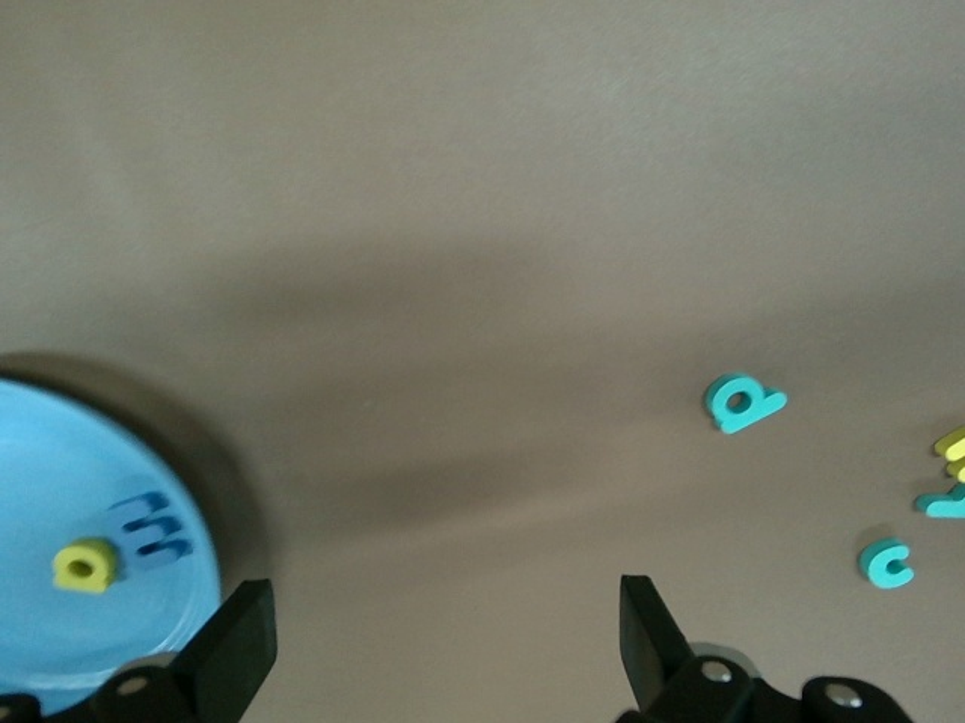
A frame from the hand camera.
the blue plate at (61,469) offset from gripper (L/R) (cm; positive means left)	19.0
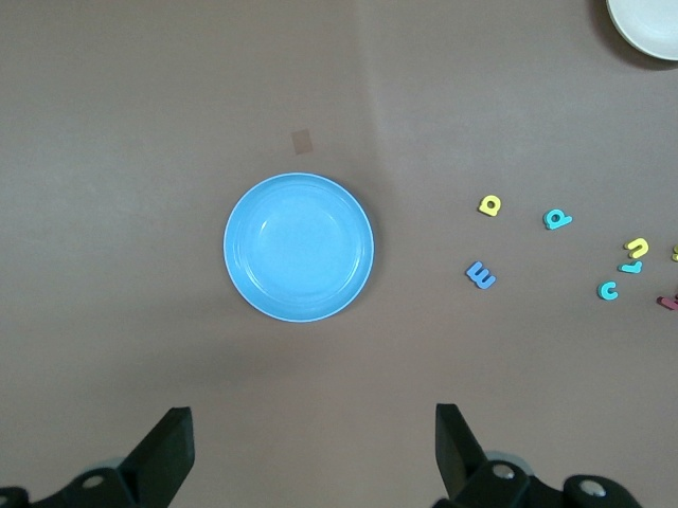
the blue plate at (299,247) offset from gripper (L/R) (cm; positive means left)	4.9
